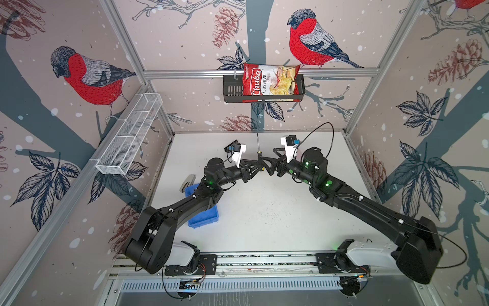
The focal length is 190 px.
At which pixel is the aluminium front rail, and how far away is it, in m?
(306, 265), 0.759 m
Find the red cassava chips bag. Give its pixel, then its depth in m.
(258, 80), 0.892 m
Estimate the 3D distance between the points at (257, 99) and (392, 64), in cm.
66.9
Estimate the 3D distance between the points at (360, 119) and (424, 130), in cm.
45.5
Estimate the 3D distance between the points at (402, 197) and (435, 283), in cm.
32.2
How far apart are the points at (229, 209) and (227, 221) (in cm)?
5.7
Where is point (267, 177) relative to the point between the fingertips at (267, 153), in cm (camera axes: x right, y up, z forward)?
-0.3, -8.2, -6.1
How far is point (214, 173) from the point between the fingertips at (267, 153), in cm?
22.5
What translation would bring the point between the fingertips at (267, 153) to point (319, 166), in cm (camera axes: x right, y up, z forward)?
13.7, -3.1, -18.6
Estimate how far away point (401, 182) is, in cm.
83.4
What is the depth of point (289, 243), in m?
0.807
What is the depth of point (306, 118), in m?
1.212
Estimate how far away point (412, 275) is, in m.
0.430
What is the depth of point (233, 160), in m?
0.707
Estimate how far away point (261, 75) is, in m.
0.875
